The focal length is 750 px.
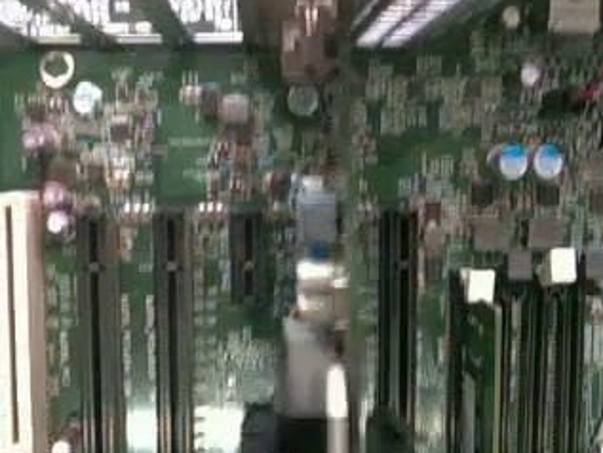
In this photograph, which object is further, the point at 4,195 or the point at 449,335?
the point at 449,335

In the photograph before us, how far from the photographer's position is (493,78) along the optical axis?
0.672 ft

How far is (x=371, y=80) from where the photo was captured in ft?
0.67

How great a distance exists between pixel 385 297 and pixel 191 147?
0.221 ft

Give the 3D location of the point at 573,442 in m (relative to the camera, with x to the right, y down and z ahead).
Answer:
(0.077, 0.061, 0.214)

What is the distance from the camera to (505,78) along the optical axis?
20.5 cm

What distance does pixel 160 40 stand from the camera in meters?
0.19

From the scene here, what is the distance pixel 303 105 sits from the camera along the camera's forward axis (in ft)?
0.66

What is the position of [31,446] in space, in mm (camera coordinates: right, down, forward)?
(-71, 58, 197)

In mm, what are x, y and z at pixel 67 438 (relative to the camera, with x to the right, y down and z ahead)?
(-63, 57, 203)

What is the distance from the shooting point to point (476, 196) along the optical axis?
207mm

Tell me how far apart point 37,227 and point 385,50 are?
10.5cm

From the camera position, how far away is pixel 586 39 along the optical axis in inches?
7.96

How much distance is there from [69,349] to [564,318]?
5.36 inches

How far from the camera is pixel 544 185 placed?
0.684 feet

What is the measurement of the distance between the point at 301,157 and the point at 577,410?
4.13 inches

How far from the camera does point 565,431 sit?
0.699 feet

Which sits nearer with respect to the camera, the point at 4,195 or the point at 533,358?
the point at 4,195

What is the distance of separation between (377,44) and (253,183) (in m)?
0.05

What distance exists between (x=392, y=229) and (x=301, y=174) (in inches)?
1.14
